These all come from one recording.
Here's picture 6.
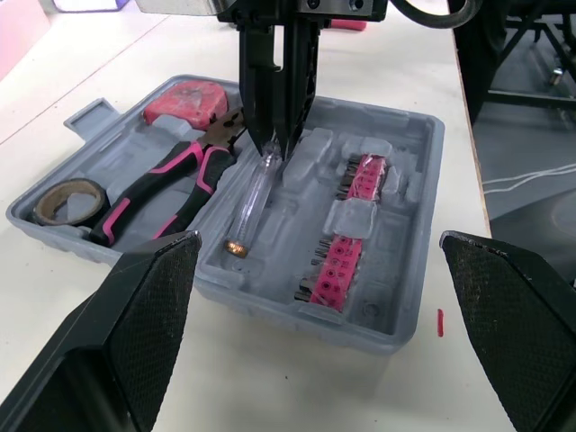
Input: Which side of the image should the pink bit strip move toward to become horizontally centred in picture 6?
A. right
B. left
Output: A. right
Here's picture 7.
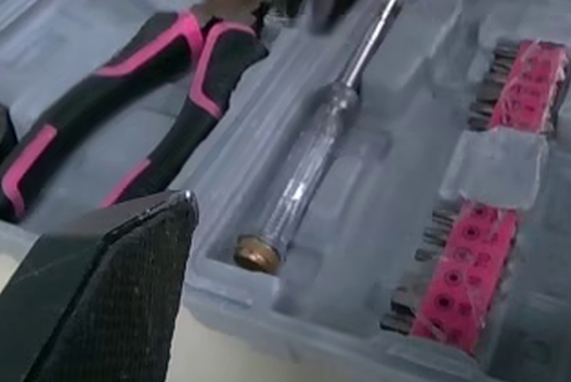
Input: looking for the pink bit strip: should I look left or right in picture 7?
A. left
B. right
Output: B. right
